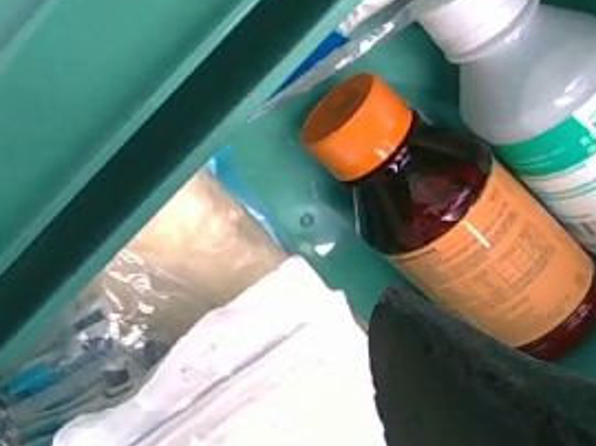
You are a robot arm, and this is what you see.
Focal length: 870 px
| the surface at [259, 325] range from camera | 21.1 cm |
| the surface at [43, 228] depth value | 15.1 cm |
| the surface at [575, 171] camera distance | 25.9 cm |
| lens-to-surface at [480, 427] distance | 10.6 cm |
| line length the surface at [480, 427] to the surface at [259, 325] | 10.9 cm |
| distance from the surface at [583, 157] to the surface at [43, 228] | 16.3 cm |
